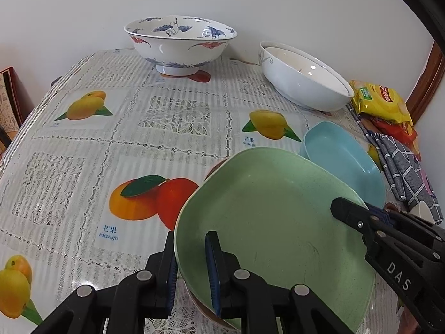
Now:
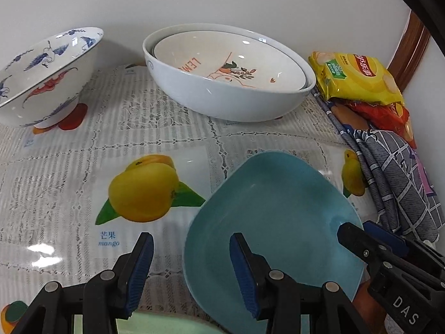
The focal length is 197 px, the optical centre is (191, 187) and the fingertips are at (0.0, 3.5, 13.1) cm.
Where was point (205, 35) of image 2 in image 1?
[291, 54]
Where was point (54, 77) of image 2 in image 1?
[218, 42]
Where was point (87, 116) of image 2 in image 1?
[212, 78]
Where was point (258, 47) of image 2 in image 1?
[320, 70]
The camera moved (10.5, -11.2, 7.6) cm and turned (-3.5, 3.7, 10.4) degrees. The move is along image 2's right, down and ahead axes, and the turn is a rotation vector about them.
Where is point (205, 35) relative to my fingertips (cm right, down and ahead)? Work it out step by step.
In image 1: (291, 54)
Lens distortion: too large to triangulate
Depth ≈ 21.9 cm
Right of the camera ≈ 2.0 cm
Down from the camera ≈ -21.8 cm
From the fingertips = (right, down, depth) - fingertips = (2.0, -21.8, 21.9) - (0.0, 3.5, 13.1) = (2.0, -25.3, 8.8) cm
Between the fingers? no
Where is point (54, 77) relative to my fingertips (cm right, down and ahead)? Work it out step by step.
In image 1: (218, 42)
Lens distortion: too large to triangulate
Depth ≈ 11.9 cm
Right of the camera ≈ -11.9 cm
Down from the camera ≈ -9.5 cm
From the fingertips = (right, down, depth) - fingertips = (-11.9, -9.5, 11.9) - (0.0, 3.5, 13.1) = (-11.9, -13.0, -1.2) cm
Between the fingers? no
